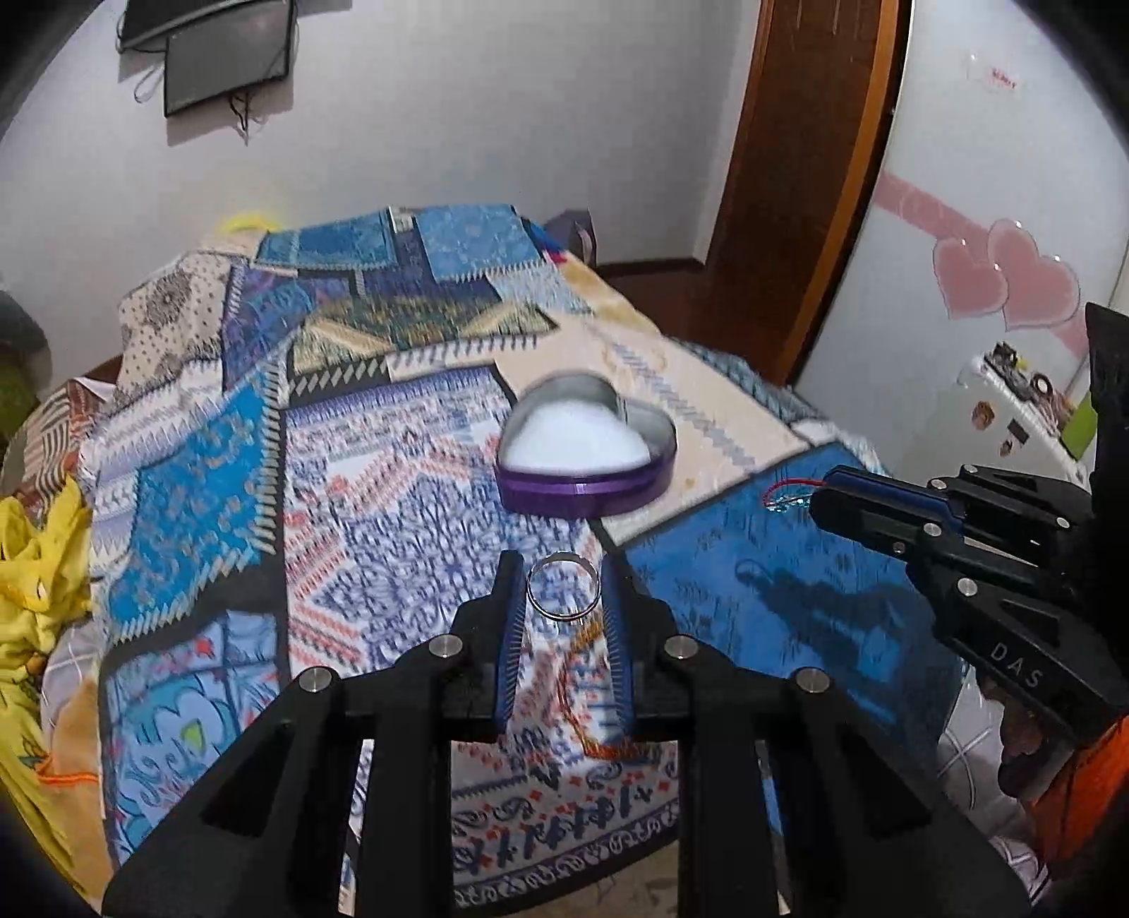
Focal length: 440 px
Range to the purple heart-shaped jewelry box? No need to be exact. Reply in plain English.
It's roughly 225 mm from the lens.
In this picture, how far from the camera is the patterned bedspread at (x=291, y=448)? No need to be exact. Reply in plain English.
The camera is 257 mm from the patterned bedspread.
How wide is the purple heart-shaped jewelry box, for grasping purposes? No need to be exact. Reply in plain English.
roughly 98 mm
